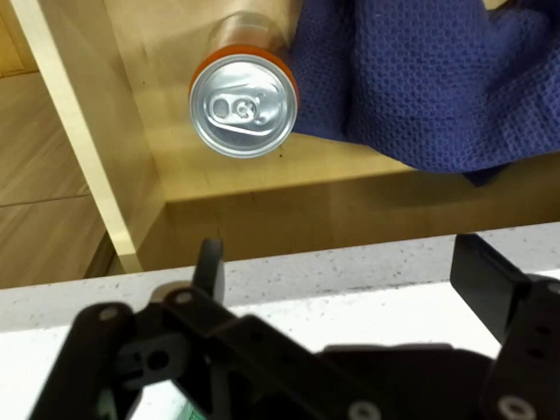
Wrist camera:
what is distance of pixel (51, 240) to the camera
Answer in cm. 35.1 cm.
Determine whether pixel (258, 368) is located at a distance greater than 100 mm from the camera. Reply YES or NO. NO.
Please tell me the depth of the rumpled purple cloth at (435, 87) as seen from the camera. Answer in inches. Looks like 10.3 in.
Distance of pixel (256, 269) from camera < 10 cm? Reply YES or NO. NO.
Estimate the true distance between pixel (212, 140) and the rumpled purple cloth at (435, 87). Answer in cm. They're about 13.7 cm apart.
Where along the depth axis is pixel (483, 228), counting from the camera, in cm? The camera is 33.8 cm from pixel (483, 228).
